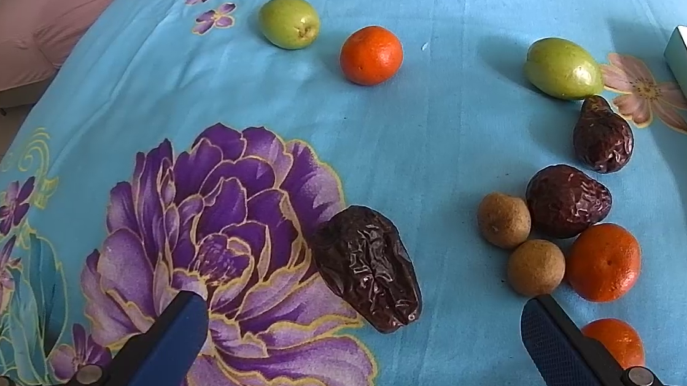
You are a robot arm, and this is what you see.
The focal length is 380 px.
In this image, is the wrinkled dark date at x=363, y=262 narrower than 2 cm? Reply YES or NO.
NO
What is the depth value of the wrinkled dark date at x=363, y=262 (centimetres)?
Relative to the camera, the wrinkled dark date at x=363, y=262 sits at a depth of 14.6 cm.
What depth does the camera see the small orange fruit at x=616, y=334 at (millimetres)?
The distance between the lens and the small orange fruit at x=616, y=334 is 119 mm.
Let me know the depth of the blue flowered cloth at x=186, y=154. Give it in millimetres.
From the lens, the blue flowered cloth at x=186, y=154 is about 216 mm away.
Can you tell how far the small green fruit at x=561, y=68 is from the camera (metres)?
From the lens, the small green fruit at x=561, y=68 is about 0.190 m away.
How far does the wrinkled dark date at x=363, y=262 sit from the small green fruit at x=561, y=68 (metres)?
The Euclidean distance from the small green fruit at x=561, y=68 to the wrinkled dark date at x=363, y=262 measures 0.158 m.
